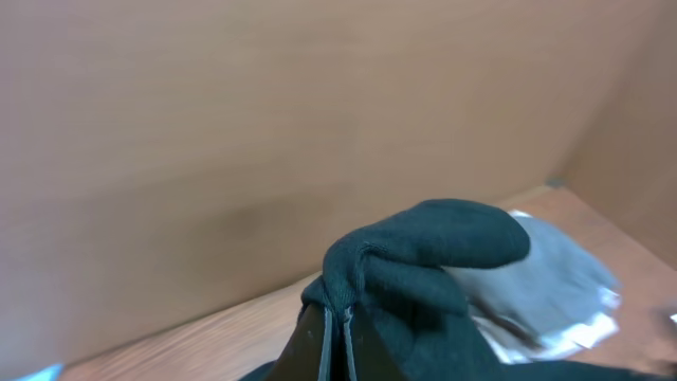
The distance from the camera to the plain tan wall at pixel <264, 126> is 40.3 cm.
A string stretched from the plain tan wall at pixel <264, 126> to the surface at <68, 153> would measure 19.0 cm.
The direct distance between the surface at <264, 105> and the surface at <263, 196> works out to 14.1 cm.
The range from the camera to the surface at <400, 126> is 52.0 cm.
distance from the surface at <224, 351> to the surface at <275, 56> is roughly 46.6 cm
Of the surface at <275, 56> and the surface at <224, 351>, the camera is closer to the surface at <275, 56>.
